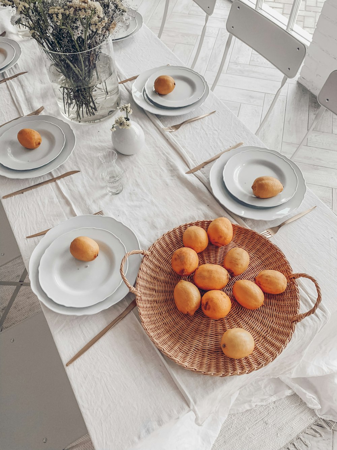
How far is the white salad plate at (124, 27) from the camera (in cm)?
136.6
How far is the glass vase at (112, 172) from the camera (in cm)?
93.0
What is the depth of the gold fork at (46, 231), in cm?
85.0
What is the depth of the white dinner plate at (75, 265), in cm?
79.2
